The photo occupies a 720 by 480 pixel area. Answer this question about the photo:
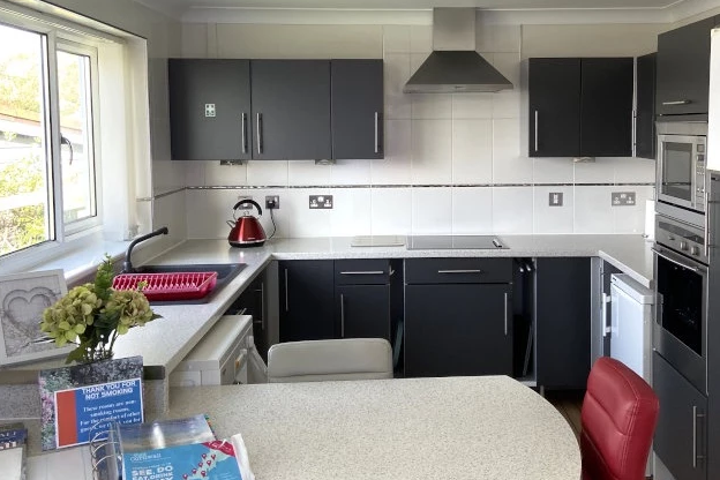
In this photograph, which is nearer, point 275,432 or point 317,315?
point 275,432

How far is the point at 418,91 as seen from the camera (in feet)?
16.9

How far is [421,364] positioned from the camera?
4.94m

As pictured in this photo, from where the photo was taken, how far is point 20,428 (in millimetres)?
2319

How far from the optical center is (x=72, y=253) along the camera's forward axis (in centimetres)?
412

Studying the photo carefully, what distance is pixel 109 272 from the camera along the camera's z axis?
7.44ft

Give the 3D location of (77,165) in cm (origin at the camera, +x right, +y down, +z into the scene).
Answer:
(-135, -36, 431)

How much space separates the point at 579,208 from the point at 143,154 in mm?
2626

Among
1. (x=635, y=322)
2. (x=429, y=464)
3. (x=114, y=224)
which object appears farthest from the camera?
(x=114, y=224)

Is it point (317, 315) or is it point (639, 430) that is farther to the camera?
point (317, 315)

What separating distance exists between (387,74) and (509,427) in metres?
3.46

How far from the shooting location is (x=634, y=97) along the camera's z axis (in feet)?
16.1

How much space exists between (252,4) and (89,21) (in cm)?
144

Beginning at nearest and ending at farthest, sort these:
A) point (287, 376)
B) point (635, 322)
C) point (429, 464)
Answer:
1. point (429, 464)
2. point (287, 376)
3. point (635, 322)

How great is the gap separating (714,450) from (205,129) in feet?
10.7

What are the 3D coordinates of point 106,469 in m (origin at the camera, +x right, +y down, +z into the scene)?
(-0.57, 0.51, 2.01)

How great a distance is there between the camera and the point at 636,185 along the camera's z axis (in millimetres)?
5358

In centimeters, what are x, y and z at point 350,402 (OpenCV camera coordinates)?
(-3, 46, 247)

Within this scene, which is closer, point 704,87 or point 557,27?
point 704,87

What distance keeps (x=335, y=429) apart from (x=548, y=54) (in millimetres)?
3625

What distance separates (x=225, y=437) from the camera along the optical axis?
221cm

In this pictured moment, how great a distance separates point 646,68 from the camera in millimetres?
4760

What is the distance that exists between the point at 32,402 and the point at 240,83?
2.85 metres
